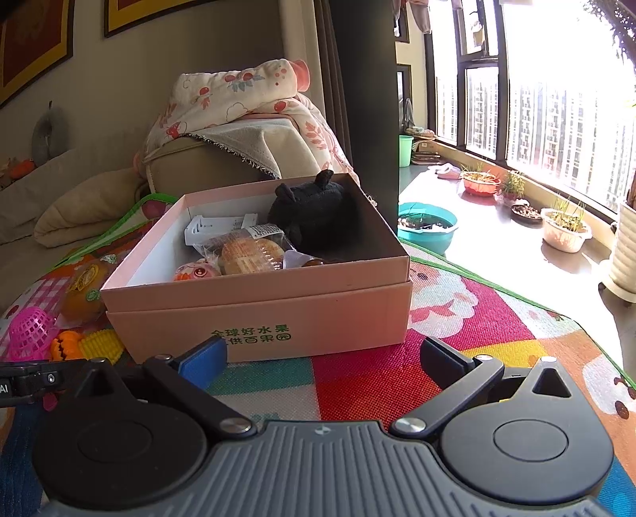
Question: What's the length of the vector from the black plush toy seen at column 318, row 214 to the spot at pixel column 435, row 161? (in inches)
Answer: 120.8 inches.

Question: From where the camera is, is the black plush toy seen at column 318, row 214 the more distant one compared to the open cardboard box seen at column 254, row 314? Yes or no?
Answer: Yes.

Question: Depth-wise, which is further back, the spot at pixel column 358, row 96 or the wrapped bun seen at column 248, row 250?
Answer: The spot at pixel column 358, row 96.

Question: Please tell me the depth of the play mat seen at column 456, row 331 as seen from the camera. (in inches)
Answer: 7.8 inches.

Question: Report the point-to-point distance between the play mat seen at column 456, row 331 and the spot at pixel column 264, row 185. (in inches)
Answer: 9.7 inches.

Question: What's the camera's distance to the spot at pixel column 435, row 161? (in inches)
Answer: 113.0 inches.

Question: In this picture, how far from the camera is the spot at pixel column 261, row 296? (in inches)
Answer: 6.3 inches.

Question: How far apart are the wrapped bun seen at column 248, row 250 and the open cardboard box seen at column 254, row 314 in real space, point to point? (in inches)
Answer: 2.8 inches.

